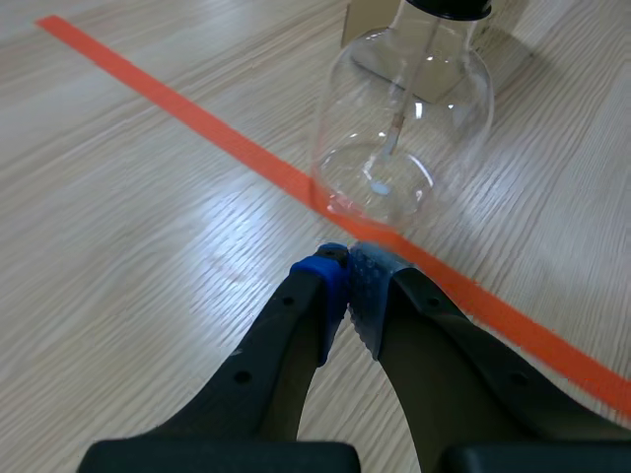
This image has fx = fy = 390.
<question>How far is the surface at 360,119 from me, looking through this camera? Roughly is fine. Tell me briefly.</question>
<answer>Looks like 7 in.</answer>
<question>For the surface at 554,277 and the surface at 218,376, whose distance to the camera is larger? Tell me briefly.</question>
<answer>The surface at 554,277 is farther.</answer>
<question>Is the surface at 573,51 nearer the camera than the surface at 296,213 is?</question>
<answer>No</answer>
<question>Estimate the camera's range to the surface at 224,380. Roughly is fine. Tell me briefly.</question>
<answer>The camera is 3 in from the surface at 224,380.</answer>
